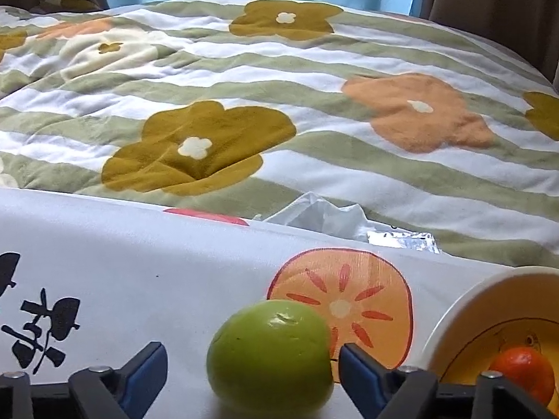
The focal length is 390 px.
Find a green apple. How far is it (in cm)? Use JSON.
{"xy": [269, 364], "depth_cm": 14.7}
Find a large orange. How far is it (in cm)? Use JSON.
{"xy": [362, 296], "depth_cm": 21.1}
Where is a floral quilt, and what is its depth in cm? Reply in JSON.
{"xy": [223, 105], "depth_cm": 63.6}
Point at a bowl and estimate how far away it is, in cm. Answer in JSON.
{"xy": [538, 307], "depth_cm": 17.9}
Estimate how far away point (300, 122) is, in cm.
59.8
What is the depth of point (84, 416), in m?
0.072
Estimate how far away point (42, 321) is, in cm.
20.7
